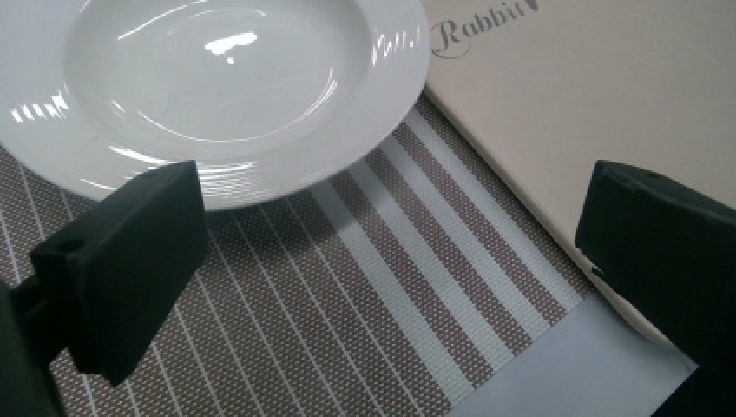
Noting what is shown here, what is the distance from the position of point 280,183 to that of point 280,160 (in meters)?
0.013

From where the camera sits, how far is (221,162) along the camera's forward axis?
0.157 metres

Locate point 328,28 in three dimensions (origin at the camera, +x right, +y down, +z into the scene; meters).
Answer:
(-0.023, -0.108, 0.224)

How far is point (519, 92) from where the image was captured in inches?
8.92

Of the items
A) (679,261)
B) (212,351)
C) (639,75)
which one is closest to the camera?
(679,261)

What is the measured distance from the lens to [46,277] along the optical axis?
0.054 m

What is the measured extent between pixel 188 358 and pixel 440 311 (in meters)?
0.104

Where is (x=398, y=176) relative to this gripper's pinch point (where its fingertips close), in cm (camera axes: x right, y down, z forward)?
(1.1, -1.2, 8.7)

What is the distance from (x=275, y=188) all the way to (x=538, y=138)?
150 millimetres

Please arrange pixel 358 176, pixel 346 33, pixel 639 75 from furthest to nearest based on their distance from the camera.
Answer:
pixel 639 75, pixel 346 33, pixel 358 176

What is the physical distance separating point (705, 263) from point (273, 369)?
13.7 cm

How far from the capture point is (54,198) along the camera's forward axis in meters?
0.173

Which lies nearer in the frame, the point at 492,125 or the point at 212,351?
the point at 212,351

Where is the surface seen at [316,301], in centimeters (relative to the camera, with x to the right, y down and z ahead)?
(-2.2, 4.0, 16.1)

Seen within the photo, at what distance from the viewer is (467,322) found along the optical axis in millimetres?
162

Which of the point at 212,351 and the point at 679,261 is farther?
the point at 212,351

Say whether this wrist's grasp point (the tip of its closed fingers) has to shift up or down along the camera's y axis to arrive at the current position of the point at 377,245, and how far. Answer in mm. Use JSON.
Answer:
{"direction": "down", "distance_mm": 22}

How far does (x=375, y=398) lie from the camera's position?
14.5 cm

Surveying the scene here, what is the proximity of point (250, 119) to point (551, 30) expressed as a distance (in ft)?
0.686

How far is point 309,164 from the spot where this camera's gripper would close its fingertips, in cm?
5.7

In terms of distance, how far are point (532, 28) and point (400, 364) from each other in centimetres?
23.3

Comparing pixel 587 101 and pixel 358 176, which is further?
pixel 587 101

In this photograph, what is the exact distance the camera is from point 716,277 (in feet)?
0.202

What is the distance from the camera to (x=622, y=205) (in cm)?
7.6

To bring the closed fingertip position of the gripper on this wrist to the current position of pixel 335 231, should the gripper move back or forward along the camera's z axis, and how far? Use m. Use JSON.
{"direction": "forward", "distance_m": 0.070}

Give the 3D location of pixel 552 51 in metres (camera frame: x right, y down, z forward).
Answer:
(0.121, -0.103, 0.246)

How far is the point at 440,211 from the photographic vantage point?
18.7 cm
